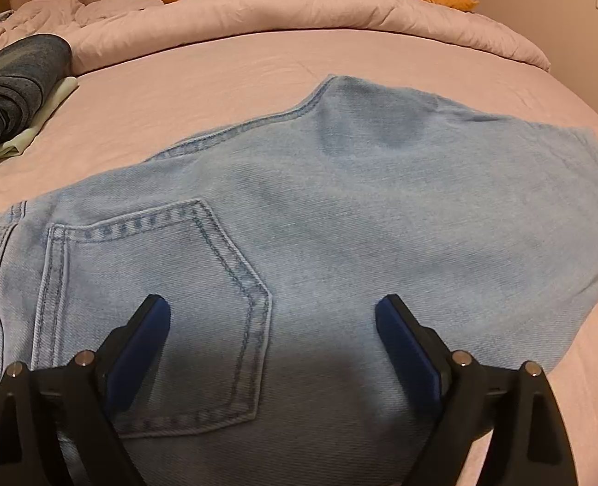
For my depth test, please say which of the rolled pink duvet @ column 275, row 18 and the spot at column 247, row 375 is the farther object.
the rolled pink duvet @ column 275, row 18
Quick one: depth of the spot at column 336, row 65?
27.2 centimeters
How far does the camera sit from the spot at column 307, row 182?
13.6 centimeters
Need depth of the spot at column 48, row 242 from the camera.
10.6 centimeters
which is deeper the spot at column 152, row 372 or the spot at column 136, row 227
the spot at column 136, row 227
